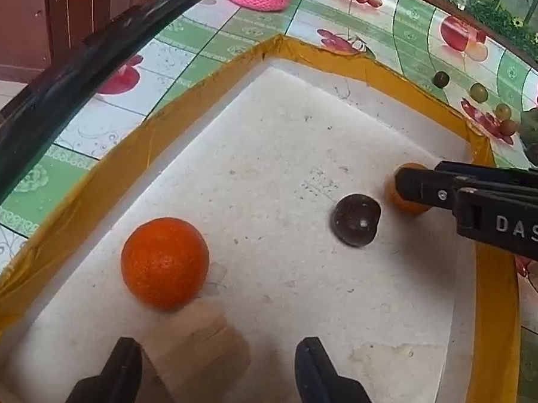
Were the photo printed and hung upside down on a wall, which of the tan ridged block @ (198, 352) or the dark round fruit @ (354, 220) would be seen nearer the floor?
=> the dark round fruit
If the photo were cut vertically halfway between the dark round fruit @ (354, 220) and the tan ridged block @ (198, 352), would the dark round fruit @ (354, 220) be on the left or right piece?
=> right
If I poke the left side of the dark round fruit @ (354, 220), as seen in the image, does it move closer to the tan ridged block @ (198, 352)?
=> no
